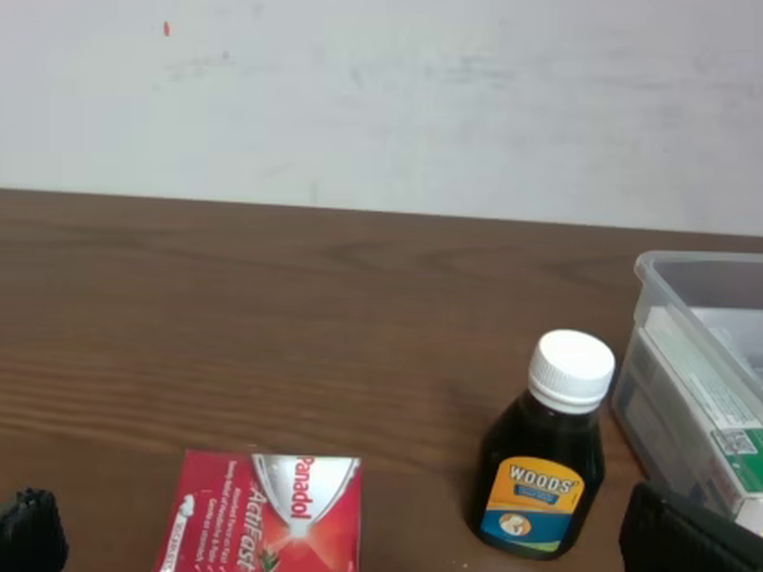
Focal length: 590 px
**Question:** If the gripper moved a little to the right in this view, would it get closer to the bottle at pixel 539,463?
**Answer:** Yes.

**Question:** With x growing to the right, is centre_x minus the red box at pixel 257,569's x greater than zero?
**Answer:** Yes.

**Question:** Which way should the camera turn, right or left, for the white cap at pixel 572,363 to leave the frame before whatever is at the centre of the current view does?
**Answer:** Left.

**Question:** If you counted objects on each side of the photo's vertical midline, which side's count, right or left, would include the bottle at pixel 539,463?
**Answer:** Right.

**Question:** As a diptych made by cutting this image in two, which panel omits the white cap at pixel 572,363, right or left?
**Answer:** Left.

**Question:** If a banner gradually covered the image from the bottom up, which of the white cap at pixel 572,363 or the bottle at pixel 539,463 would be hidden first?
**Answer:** The bottle.

